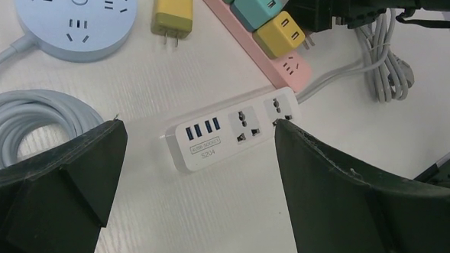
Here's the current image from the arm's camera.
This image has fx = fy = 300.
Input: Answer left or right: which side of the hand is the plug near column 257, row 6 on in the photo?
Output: Right
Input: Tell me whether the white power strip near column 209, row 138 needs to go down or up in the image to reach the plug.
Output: Up
